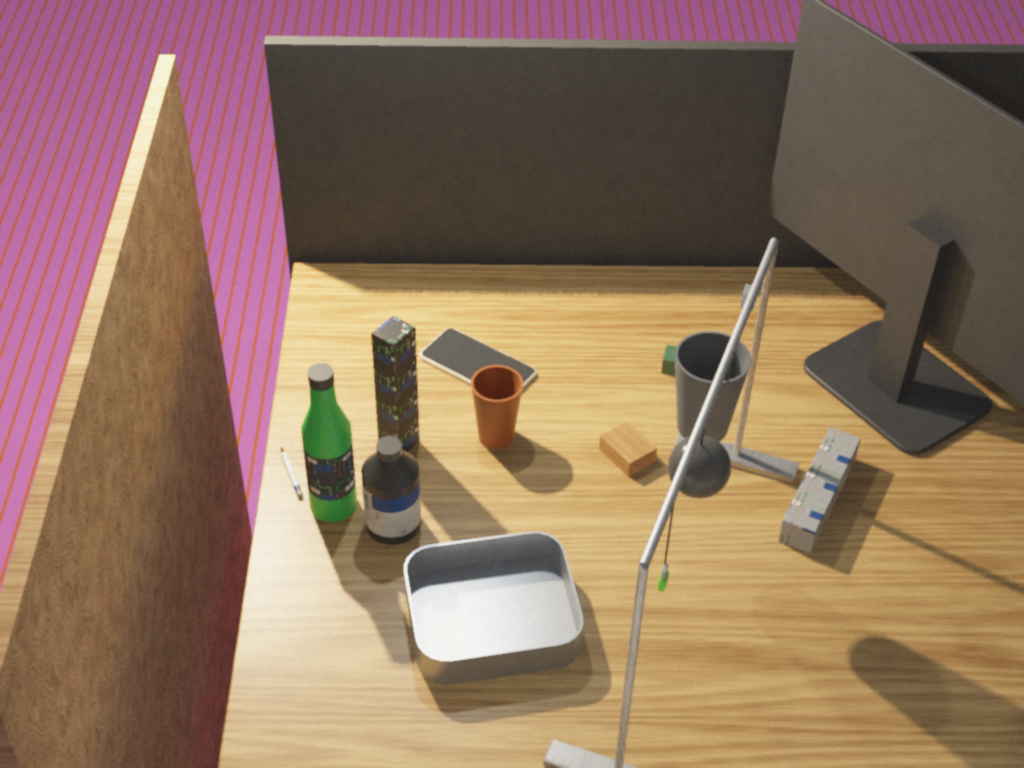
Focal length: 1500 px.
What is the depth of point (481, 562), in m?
1.82
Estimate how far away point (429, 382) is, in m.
2.05
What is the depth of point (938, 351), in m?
2.11
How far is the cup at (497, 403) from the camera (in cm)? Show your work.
Actual span ≈ 11.0 cm
Opposite edges: (497, 365), (497, 449)
Span in the image = 449 − 365 = 84 px
Distance from the camera = focal length × actual span ÷ span in the image = 1500 × 11.0 ÷ 84 = 196.4 cm
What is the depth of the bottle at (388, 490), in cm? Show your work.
Actual span ≈ 6.7 cm
Opposite edges: (363, 492), (419, 488)
Span in the image = √((419 − 363)² + (492 − 488)²) = 56 px
Distance from the camera = focal length × actual span ÷ span in the image = 1500 × 6.7 ÷ 56 = 179.5 cm
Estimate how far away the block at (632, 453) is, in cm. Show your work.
Actual span ≈ 6.7 cm
Opposite edges: (609, 431), (646, 466)
Span in the image = √((646 − 609)² + (466 − 431)²) = 51 px
Distance from the camera = focal length × actual span ÷ span in the image = 1500 × 6.7 ÷ 51 = 197.1 cm
